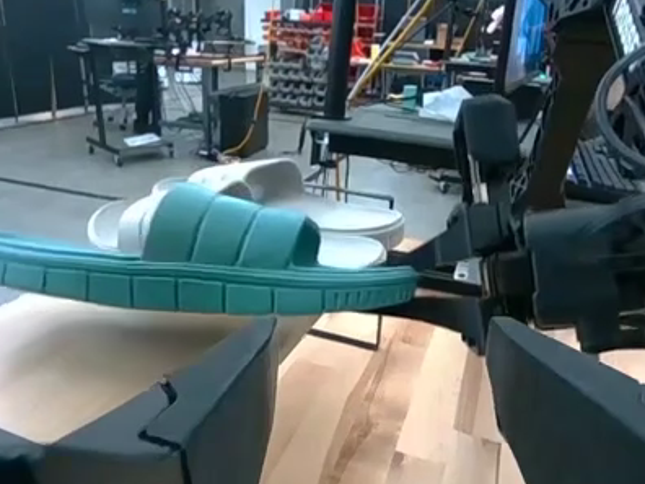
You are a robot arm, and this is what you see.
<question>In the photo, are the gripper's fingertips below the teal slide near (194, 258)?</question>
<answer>yes</answer>
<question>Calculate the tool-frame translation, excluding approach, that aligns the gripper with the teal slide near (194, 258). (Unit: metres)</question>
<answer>left 0.084 / down 0.044</answer>
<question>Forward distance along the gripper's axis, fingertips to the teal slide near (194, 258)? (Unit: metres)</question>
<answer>0.159</answer>
